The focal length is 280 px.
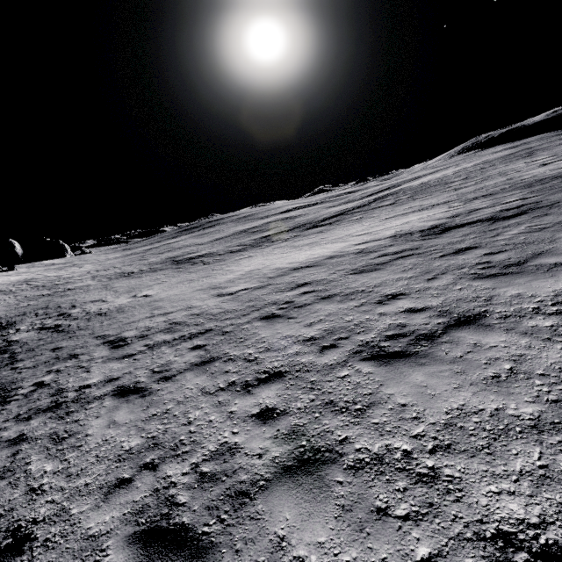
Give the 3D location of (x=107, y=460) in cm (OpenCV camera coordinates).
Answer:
(-285, 295, 461)

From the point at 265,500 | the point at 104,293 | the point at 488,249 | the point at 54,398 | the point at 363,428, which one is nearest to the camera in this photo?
the point at 265,500

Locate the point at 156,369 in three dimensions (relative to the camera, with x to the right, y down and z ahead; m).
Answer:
(-3.27, 2.32, 7.40)

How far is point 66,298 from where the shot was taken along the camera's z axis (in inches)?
908

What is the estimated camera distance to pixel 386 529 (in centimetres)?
263

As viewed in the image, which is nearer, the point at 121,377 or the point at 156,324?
the point at 121,377

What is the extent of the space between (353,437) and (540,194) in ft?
52.0

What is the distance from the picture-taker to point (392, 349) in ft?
17.4

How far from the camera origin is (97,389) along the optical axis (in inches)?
285

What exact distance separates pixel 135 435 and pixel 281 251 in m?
16.8

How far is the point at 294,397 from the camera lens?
4789 millimetres

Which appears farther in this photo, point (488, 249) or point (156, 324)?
point (156, 324)

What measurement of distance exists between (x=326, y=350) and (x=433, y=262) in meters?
5.69

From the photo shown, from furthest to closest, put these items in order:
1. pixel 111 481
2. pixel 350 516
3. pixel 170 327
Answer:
pixel 170 327 → pixel 111 481 → pixel 350 516

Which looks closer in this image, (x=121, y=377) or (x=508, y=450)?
(x=508, y=450)

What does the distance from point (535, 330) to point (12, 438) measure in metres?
10.5

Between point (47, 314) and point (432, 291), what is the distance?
23120mm

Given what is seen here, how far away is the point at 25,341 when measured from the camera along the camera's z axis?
567 inches

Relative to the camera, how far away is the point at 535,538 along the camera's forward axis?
2.28 m

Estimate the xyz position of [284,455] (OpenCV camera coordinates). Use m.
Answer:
(0.05, 2.32, 3.73)

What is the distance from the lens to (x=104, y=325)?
13609 millimetres

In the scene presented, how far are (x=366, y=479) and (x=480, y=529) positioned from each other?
1.04m

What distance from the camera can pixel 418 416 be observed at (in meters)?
3.71
